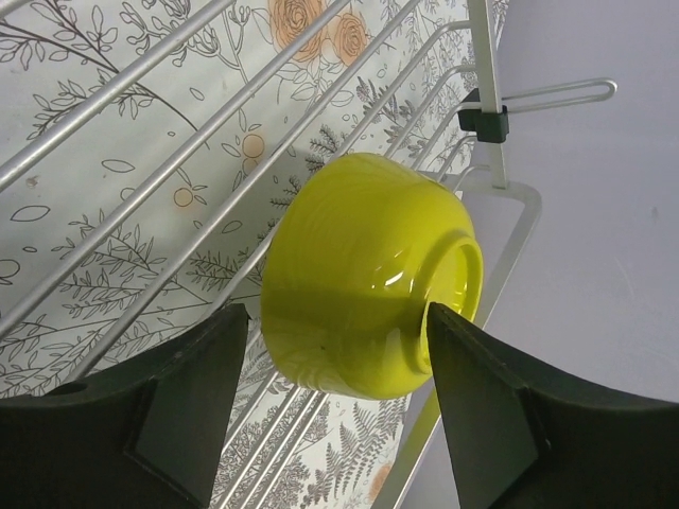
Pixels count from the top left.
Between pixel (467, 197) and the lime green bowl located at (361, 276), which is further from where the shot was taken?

pixel (467, 197)

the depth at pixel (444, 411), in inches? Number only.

4.9

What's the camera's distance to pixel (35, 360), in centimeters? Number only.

14.3

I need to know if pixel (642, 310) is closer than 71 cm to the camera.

yes

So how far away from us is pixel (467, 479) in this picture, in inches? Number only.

4.1

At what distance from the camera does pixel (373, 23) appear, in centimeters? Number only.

23.7

